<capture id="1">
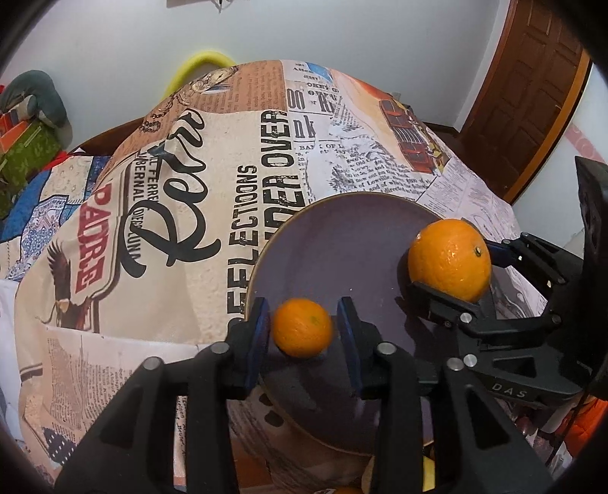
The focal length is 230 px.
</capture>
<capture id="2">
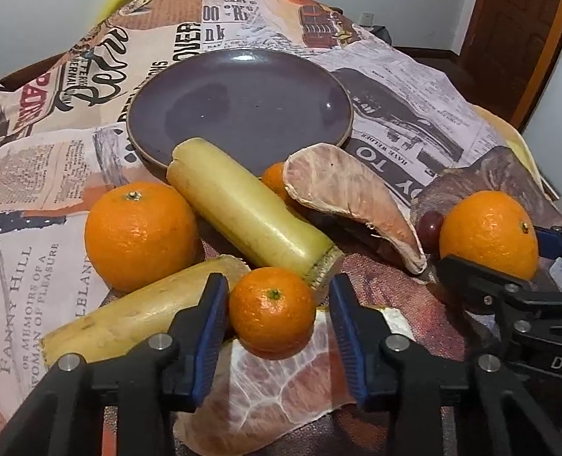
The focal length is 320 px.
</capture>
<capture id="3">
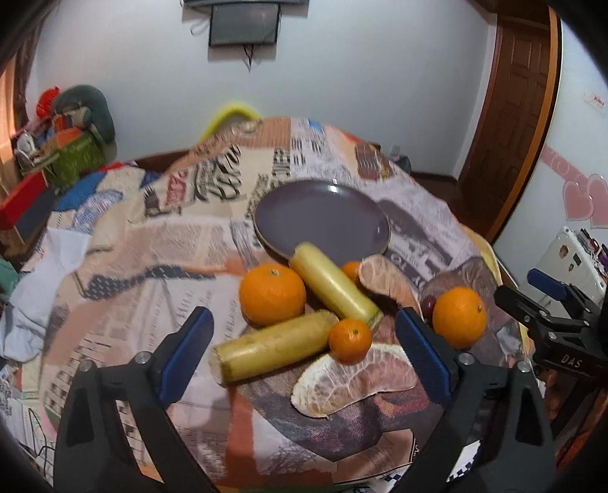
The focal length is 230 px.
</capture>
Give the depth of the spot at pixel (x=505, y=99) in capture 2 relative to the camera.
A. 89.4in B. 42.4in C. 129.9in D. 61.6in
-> D.
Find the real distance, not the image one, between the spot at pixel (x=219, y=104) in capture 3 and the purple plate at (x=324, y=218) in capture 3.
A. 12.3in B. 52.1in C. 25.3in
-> B.
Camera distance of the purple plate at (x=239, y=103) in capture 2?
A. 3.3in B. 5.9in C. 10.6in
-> C.
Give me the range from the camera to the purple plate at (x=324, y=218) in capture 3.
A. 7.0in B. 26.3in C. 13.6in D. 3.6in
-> C.
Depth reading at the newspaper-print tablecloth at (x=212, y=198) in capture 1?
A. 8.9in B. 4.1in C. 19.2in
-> A.
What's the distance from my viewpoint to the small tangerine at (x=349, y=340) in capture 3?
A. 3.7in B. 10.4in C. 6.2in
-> C.
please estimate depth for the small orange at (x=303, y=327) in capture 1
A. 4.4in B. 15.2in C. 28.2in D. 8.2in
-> A.
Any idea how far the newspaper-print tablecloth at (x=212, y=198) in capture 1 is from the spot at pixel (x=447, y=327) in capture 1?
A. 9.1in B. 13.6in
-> A.
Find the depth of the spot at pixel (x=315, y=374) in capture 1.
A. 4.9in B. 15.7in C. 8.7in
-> A.
